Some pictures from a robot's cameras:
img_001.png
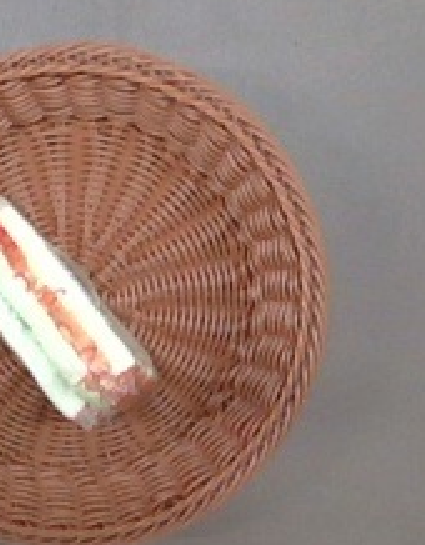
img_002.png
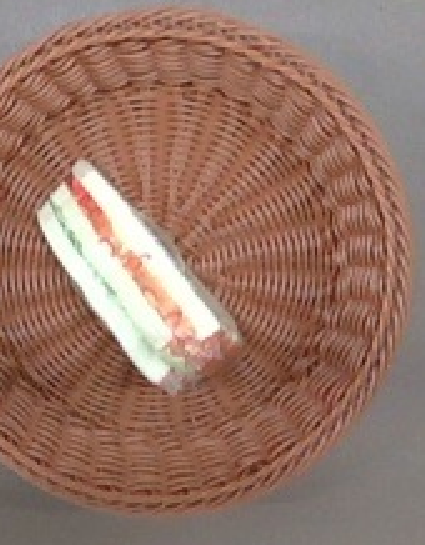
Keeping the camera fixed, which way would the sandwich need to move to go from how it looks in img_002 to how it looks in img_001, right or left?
Left
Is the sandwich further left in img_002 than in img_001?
No
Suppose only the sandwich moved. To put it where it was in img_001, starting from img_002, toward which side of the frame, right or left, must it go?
Left
